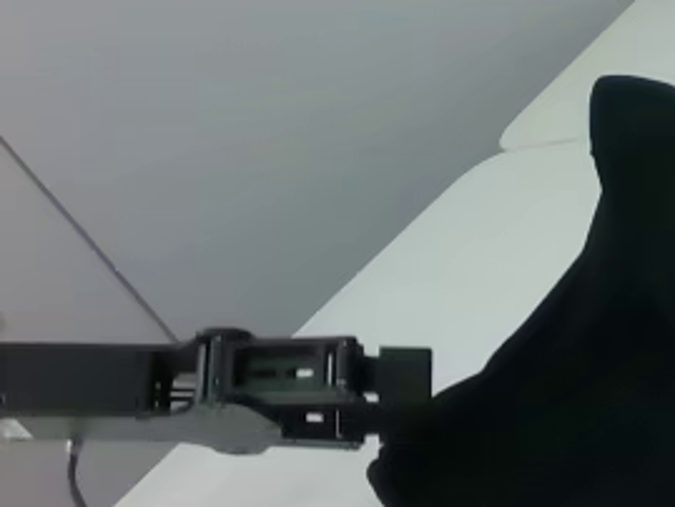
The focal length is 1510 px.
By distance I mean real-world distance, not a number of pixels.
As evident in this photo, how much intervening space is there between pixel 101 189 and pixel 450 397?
17.39 inches

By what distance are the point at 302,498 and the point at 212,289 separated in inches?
14.98

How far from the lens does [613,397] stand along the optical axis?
52.5 centimetres

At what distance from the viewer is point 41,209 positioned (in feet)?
3.27

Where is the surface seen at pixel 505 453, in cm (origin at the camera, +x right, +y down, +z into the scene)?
(6.0, 7.1, 54.2)

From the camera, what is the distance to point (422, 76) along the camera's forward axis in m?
0.99

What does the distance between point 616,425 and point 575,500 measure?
0.114ft

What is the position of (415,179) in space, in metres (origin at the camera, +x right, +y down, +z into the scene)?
(0.051, -0.049, 1.006)

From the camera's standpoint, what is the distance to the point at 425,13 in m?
0.97

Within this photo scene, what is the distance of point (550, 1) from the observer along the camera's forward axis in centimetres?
99.0

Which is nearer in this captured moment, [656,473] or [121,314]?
[656,473]

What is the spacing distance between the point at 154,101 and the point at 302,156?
0.10 meters

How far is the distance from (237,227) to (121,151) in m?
0.09

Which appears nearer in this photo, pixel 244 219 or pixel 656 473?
pixel 656 473

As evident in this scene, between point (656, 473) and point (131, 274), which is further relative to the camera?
point (131, 274)

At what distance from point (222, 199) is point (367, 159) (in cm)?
9.6

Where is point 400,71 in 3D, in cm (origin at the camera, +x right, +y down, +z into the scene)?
(4.0, -11.8, 98.2)

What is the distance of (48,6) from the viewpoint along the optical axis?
937 millimetres

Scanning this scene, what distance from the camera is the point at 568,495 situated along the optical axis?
493 millimetres

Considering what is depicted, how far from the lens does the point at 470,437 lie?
1.840ft

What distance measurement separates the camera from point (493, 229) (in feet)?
2.50
